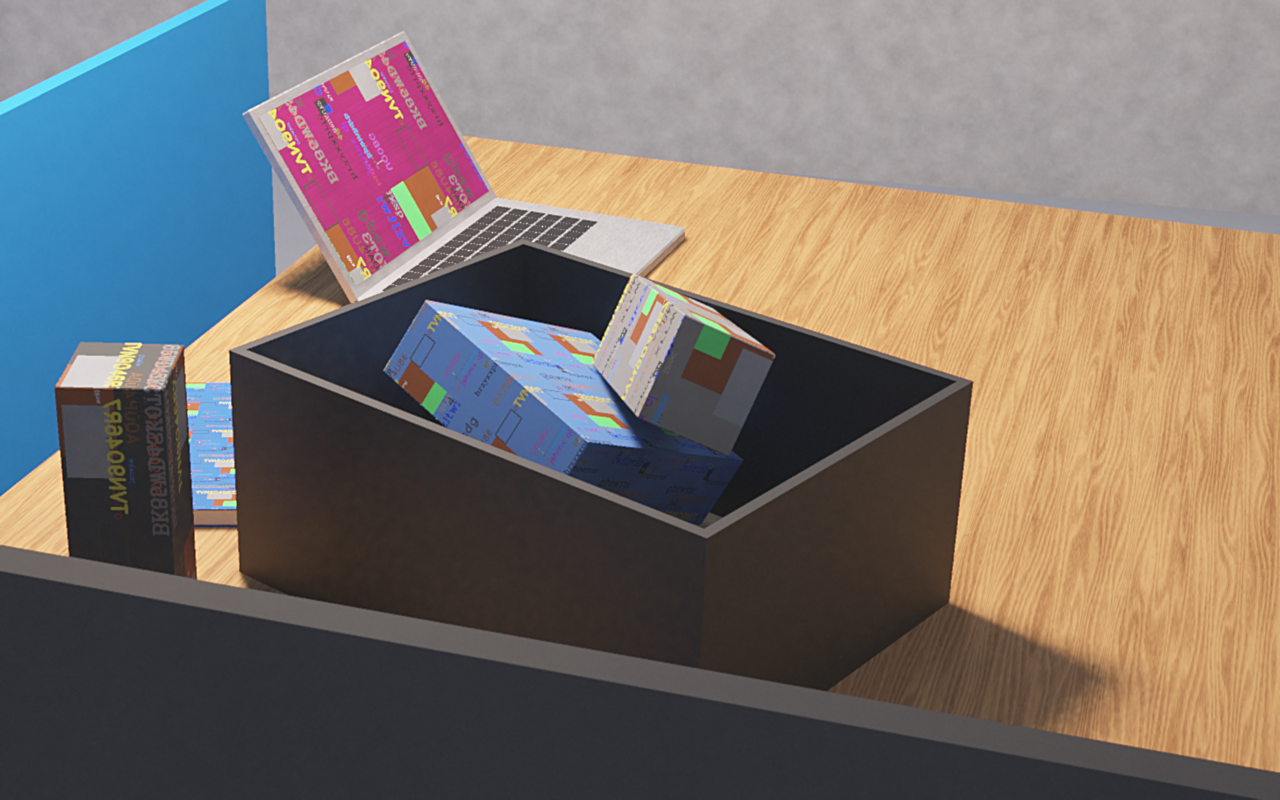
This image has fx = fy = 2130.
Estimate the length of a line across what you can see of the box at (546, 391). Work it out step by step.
Actual size ≈ 26.1 cm
Edges: (404, 336), (738, 466)
Size in the image = sqrt((738 - 404)^2 + (466 - 336)^2) = 358 px
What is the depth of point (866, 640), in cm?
140.6
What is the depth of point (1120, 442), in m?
1.746
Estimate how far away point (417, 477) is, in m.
1.346
